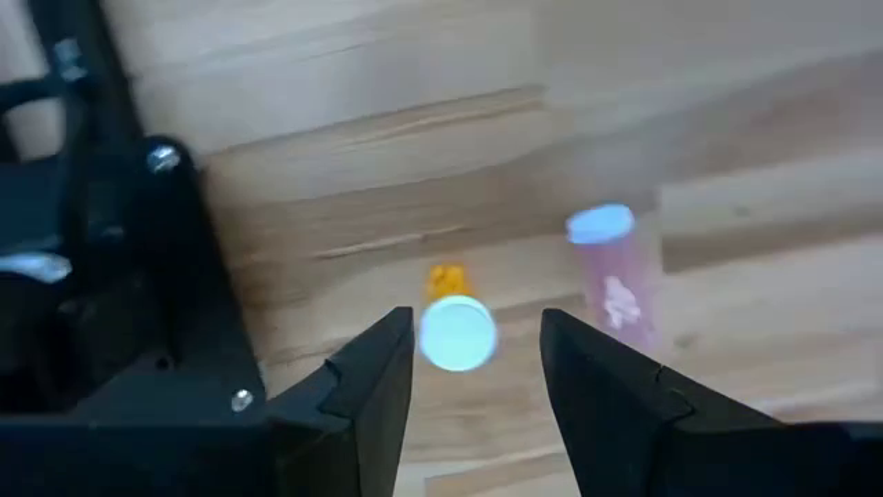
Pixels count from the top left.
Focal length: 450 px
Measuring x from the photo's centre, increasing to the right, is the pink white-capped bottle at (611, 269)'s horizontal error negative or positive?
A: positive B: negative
A: positive

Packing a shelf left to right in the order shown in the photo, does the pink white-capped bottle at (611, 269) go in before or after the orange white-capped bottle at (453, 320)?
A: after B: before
A: after

